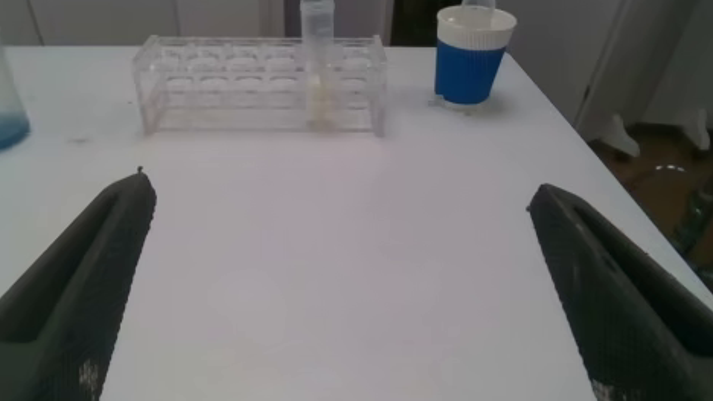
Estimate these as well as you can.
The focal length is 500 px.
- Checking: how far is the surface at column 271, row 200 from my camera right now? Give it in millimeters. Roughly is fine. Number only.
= 404
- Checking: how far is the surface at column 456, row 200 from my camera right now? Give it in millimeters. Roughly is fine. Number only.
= 420
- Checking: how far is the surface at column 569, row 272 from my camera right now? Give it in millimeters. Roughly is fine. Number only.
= 107
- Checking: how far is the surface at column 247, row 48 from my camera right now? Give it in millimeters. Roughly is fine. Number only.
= 500
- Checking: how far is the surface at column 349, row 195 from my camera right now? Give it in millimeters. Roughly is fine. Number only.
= 417
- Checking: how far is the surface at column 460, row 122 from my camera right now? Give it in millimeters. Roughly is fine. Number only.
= 528
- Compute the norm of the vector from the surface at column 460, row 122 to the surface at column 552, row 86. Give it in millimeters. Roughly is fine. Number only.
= 1292
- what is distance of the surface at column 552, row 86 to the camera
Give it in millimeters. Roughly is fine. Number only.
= 1677
